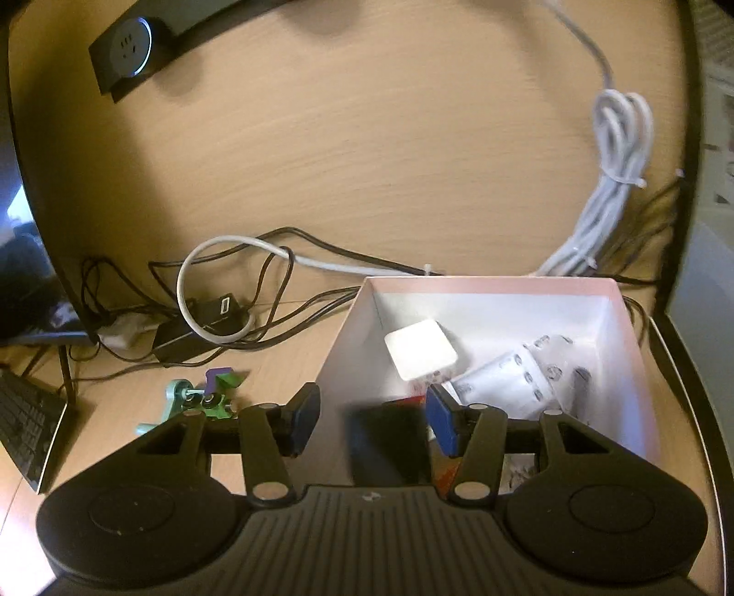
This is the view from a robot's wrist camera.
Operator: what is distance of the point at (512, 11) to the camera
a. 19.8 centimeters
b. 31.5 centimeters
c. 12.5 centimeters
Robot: a
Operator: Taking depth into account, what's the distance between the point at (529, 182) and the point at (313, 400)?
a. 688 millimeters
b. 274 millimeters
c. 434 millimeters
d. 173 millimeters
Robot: b
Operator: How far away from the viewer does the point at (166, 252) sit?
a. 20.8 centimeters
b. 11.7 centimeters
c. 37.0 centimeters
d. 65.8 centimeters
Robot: c
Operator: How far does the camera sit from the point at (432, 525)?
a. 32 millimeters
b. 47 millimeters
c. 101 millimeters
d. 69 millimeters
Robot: b
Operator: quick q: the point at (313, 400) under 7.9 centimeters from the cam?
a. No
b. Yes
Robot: a
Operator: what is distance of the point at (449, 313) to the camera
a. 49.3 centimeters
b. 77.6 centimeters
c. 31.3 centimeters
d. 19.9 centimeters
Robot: c
